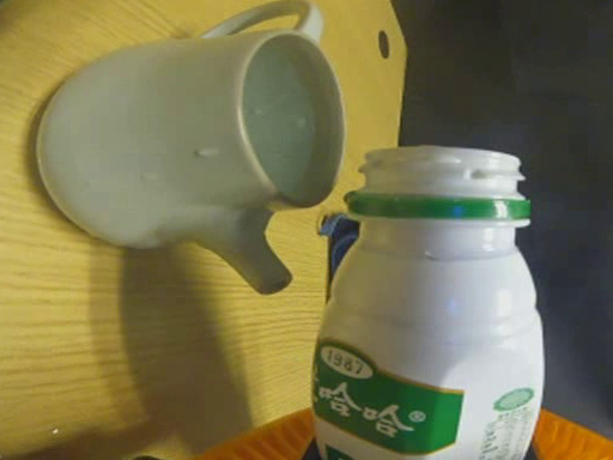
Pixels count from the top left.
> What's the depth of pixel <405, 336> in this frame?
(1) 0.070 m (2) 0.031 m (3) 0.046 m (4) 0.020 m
(1) 0.070 m
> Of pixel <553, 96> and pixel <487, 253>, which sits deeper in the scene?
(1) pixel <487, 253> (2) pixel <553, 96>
(2) pixel <553, 96>
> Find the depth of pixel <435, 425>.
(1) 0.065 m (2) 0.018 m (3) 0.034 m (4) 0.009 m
(1) 0.065 m
